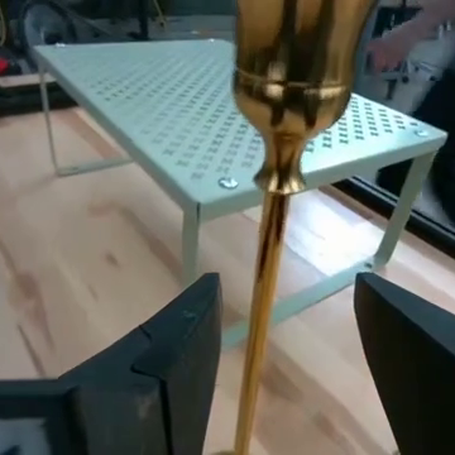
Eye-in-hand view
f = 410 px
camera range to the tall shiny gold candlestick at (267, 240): 10.5 cm
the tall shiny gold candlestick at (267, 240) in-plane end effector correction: left 0.8 cm; up 1.5 cm
